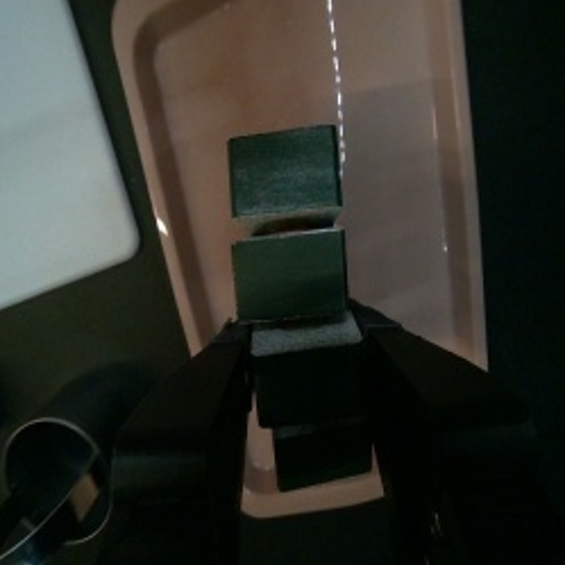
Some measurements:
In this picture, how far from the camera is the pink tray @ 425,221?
0.185 m
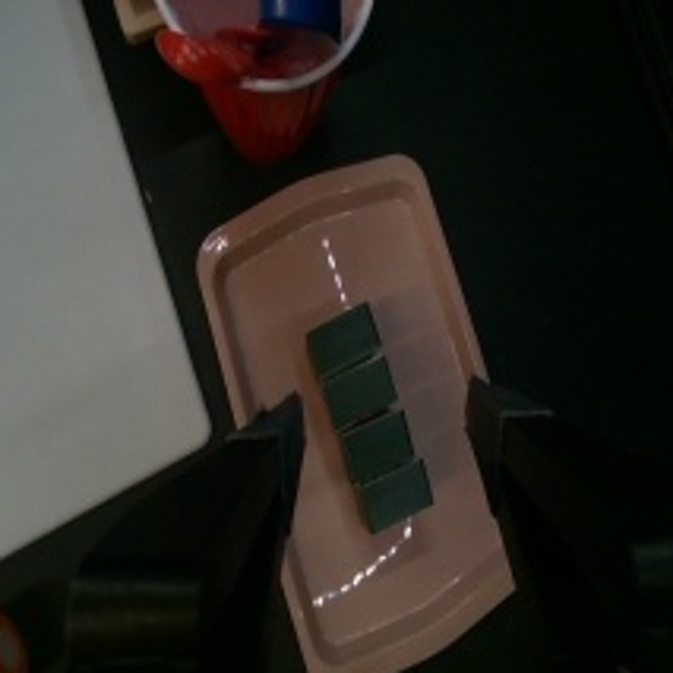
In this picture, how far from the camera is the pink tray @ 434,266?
0.330 m
